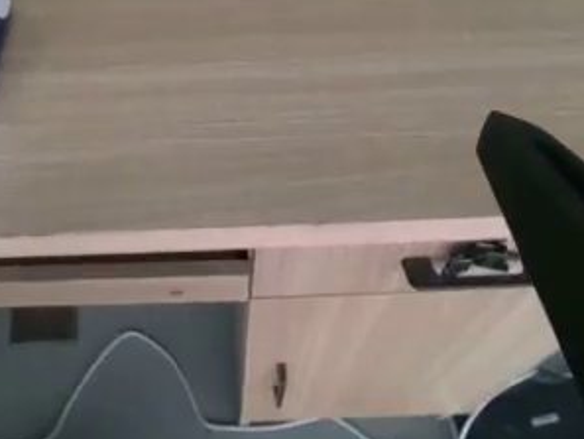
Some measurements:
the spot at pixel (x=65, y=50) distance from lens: 0.454 m.
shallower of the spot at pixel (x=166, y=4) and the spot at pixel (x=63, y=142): The spot at pixel (x=63, y=142).
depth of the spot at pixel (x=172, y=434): 1.014 m.
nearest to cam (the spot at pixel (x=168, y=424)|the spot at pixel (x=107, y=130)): The spot at pixel (x=107, y=130).
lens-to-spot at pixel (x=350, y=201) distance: 0.428 m.
